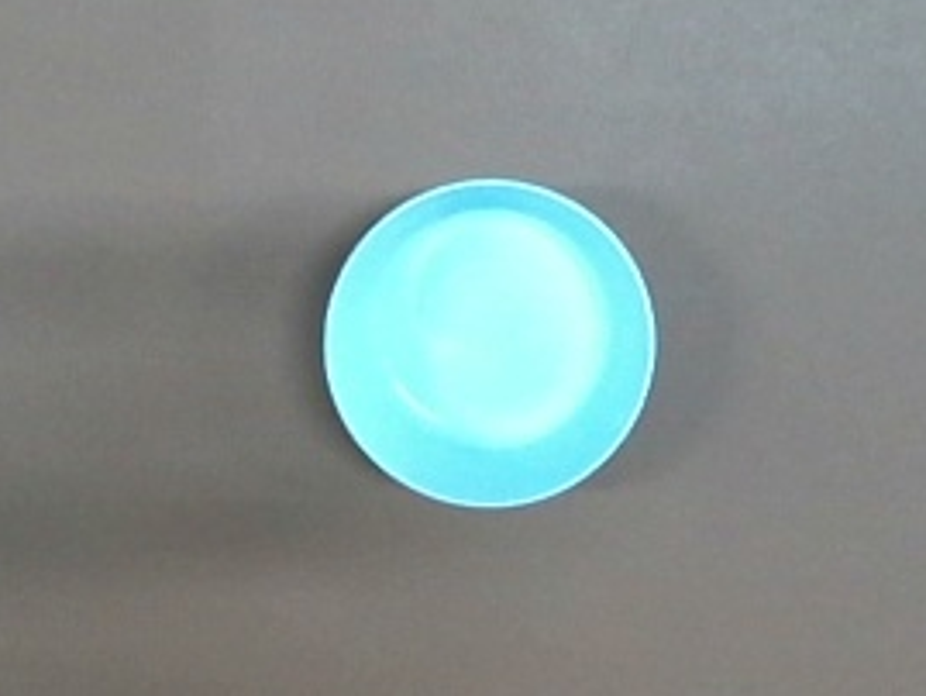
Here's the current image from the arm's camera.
Width-wise, the light blue plastic bowl comes in at 12 cm.
The distance from the camera to the light blue plastic bowl is 51 cm.
